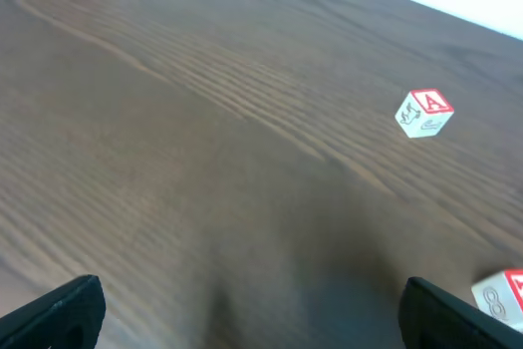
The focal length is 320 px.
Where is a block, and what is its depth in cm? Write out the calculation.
Pixel: (424, 113)
Opposite edges: (406, 96), (440, 129)
Size in pixels = √((440 - 406)² + (129 - 96)²) = 47 px
Actual size ≈ 4.2 cm
Depth = focal length · actual size / size in pixels = 320 · 4.2 / 47 = 28.6 cm
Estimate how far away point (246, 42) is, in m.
0.35
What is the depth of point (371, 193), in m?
0.25
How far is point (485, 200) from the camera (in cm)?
26.0
